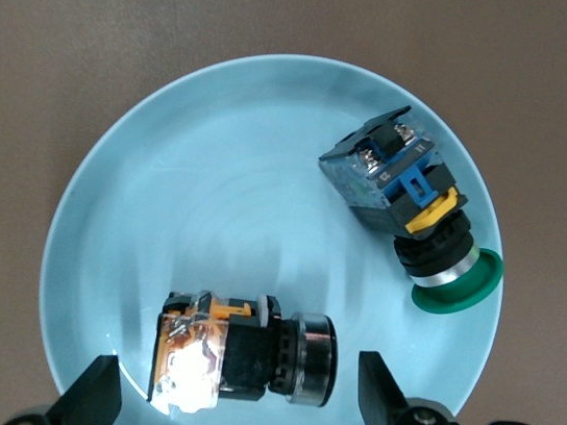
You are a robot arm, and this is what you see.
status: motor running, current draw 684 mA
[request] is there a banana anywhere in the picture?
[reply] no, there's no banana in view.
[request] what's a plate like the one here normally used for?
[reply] it's normally used for serving or holding food.
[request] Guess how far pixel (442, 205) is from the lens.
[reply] 14.6 cm
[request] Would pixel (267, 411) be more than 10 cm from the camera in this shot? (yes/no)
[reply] yes
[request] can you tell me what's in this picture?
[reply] two push-button switches, one with a green cap, are sitting on a light blue plate on a brown surface, with dark gripper fingers at the bottom edge.
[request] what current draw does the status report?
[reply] 684 mA
